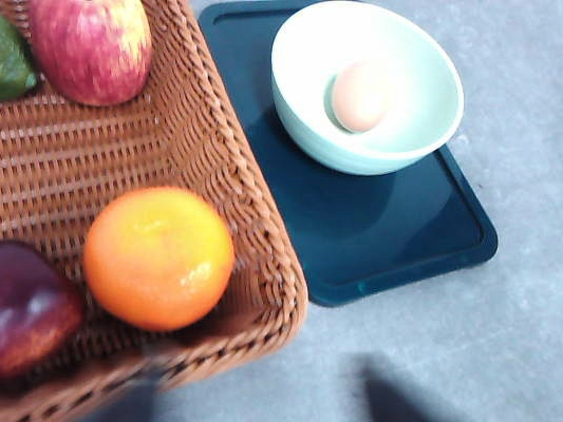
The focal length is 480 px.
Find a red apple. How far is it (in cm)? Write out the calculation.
Pixel: (91, 44)
Opposite edges: (34, 52), (151, 52)
Apparent size = 151 − 34 = 117 px
Actual size ≈ 6.7 cm
Distance from the camera = focal length × actual size / apparent size = 480 × 6.7 / 117 = 27.5 cm
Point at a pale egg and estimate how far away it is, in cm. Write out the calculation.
Pixel: (361, 89)
Opposite edges: (331, 97), (389, 97)
Apparent size = 389 − 331 = 58 px
Actual size ≈ 4.3 cm
Distance from the camera = focal length × actual size / apparent size = 480 × 4.3 / 58 = 35.6 cm
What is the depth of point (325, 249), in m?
0.329
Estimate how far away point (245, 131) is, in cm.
35.7
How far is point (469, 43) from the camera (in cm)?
46.4
